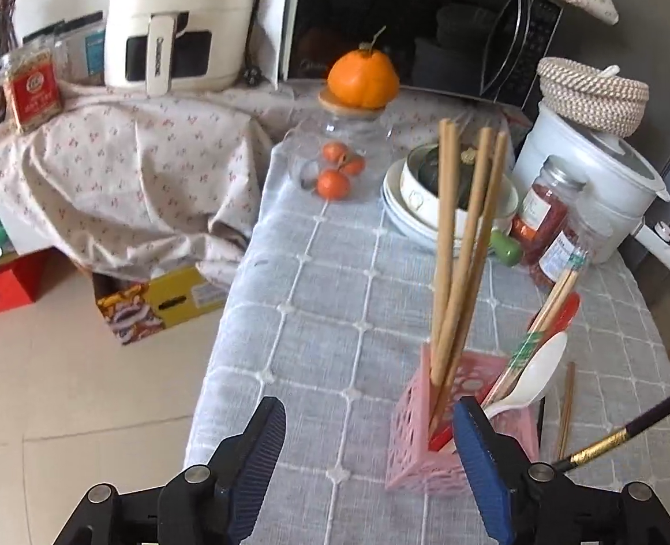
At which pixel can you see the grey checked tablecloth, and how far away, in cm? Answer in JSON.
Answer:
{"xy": [335, 328], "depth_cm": 32.2}

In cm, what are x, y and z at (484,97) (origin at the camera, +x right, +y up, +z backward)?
(25.8, 32.6, -54.6)

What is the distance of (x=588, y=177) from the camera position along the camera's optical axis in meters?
0.362

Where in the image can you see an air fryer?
(179, 10)

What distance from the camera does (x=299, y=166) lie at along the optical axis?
1.447ft

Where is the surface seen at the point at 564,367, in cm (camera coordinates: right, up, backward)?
(25.7, -10.2, -32.6)

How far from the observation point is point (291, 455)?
0.240m

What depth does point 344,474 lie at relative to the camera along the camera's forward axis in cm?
23.4

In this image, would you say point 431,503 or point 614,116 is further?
point 614,116

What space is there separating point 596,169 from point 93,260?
72.1cm

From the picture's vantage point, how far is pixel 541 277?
0.400 m

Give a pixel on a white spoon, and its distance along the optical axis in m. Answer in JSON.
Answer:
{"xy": [531, 374], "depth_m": 0.179}

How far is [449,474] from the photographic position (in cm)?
18.6

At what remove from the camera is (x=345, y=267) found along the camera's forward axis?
0.376 m

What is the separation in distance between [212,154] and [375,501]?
1.550 ft

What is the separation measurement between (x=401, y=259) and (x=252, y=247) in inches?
6.74

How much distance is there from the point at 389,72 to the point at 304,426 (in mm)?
366

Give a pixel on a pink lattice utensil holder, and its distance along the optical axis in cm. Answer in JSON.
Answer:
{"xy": [427, 455], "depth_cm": 15.8}

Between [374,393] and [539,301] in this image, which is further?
[539,301]

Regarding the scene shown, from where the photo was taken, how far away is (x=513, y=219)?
0.415 meters

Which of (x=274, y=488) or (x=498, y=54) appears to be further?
(x=498, y=54)
